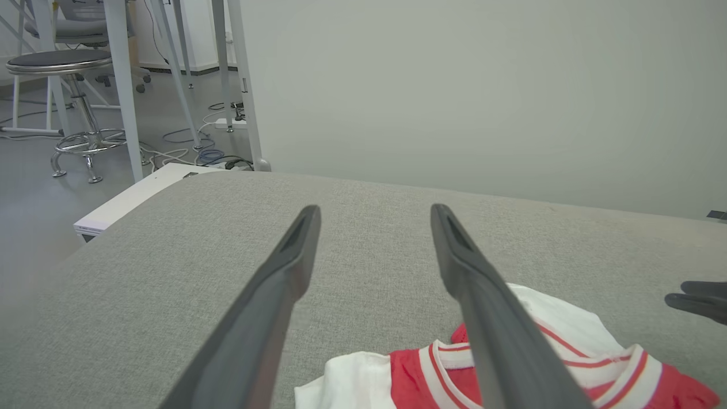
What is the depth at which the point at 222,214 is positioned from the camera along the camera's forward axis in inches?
14.98

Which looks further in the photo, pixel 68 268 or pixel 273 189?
pixel 273 189

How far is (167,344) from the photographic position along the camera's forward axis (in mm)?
231

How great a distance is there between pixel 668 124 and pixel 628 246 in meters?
0.391

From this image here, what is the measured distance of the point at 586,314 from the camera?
9.90 inches

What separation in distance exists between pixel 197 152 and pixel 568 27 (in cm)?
147.7

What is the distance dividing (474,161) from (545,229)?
12.30 inches

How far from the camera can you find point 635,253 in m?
0.354

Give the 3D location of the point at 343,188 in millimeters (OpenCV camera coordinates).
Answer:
(-32, -26, 451)

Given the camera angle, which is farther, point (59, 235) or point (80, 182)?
point (80, 182)

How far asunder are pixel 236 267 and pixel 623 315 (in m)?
0.399

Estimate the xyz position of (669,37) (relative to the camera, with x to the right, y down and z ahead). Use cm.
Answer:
(55.6, -30.2, 46.0)

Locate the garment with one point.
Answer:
[575,326]

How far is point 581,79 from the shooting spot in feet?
1.733

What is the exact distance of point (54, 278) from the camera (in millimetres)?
286

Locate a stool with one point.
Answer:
(66,72)

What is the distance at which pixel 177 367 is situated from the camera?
0.218 m

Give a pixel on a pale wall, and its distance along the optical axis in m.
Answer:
(486, 83), 0.567 m

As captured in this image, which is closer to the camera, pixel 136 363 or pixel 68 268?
pixel 136 363

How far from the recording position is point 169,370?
0.216 metres
